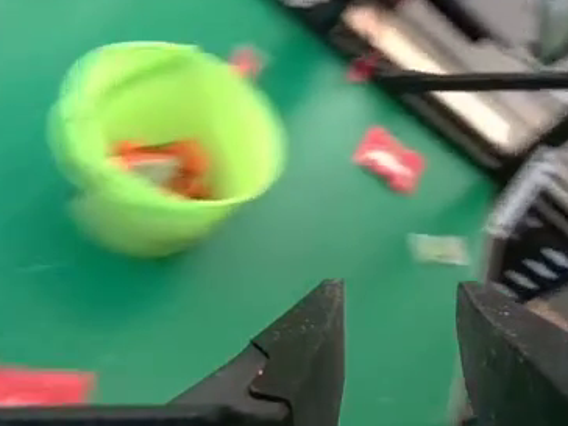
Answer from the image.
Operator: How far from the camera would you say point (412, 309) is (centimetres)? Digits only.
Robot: 54.0
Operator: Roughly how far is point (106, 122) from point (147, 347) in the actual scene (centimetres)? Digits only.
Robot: 18.2
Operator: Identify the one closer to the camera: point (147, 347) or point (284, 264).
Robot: point (147, 347)
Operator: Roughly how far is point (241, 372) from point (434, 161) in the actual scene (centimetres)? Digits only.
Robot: 68.0
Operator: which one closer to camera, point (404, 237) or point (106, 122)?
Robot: point (106, 122)
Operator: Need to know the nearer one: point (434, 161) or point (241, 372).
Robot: point (241, 372)
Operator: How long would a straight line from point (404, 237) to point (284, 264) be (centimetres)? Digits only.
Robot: 17.4
